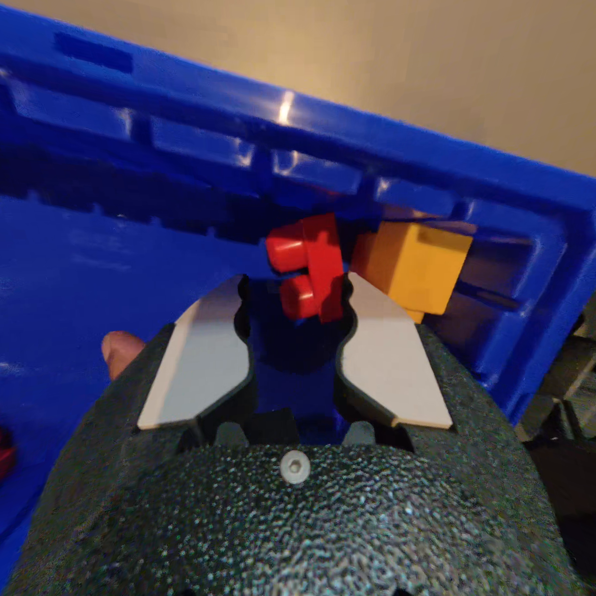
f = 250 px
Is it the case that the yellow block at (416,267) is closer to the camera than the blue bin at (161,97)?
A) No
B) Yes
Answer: A
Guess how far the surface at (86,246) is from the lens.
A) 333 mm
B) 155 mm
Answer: B
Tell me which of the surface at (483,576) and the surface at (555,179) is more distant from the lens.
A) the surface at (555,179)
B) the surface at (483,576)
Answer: A
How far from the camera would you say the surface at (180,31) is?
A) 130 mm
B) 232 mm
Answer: A
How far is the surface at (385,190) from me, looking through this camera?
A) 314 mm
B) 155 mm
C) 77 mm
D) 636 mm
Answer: C
